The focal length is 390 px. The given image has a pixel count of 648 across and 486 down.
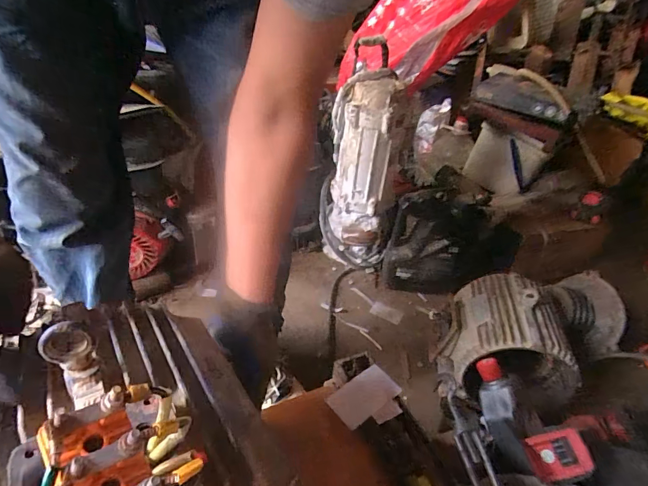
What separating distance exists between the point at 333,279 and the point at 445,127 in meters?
0.751

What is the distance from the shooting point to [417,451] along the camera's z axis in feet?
1.682

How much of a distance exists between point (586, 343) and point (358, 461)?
2.173 feet

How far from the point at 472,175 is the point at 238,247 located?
107.3 cm

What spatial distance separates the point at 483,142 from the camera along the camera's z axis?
126.2 centimetres

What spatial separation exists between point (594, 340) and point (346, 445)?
2.227 ft

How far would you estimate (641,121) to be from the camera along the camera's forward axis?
1.388 metres

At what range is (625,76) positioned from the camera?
1.518m

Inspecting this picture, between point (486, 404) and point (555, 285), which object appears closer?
point (486, 404)

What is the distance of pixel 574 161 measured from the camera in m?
1.180

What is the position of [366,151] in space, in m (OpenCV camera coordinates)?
(0.107, -0.233, 0.992)

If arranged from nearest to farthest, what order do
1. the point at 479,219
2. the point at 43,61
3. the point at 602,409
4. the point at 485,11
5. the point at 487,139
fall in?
1. the point at 43,61
2. the point at 602,409
3. the point at 479,219
4. the point at 487,139
5. the point at 485,11

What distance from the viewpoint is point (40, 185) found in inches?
17.79

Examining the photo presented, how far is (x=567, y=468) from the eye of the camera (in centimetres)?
58.9

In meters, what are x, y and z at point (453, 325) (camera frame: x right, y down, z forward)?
(0.267, 0.170, 0.807)

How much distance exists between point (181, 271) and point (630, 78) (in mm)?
1796

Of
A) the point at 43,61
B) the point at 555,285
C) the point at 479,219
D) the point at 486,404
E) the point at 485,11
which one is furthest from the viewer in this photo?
the point at 485,11

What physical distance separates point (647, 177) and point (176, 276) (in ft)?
5.470

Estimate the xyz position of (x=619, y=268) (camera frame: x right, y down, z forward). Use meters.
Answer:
(1.071, 0.093, 1.417)

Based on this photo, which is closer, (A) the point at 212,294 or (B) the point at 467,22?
(A) the point at 212,294

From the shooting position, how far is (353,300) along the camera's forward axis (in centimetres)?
107.3

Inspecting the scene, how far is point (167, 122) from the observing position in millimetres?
939
